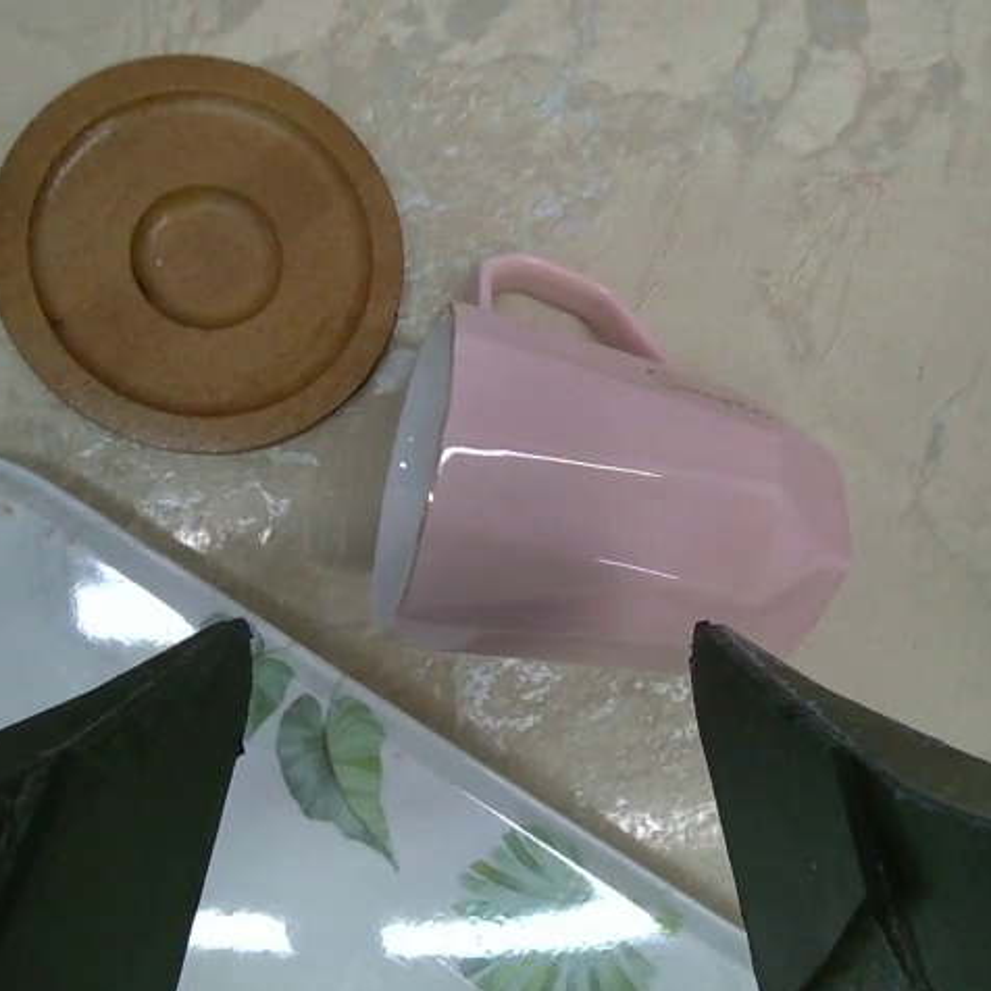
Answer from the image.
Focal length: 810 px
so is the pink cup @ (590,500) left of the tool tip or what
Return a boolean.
False
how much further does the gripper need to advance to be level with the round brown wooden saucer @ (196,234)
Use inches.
The round brown wooden saucer @ (196,234) is 5.0 in ahead.
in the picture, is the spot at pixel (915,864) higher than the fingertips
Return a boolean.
False.
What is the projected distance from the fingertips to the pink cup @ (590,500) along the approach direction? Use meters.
Still 0.034 m.
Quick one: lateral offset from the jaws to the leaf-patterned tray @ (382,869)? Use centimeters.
3.0 cm left, more or less.
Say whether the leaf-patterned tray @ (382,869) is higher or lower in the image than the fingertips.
The leaf-patterned tray @ (382,869) is lower in the image.
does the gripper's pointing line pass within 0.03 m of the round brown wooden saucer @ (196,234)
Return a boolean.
False
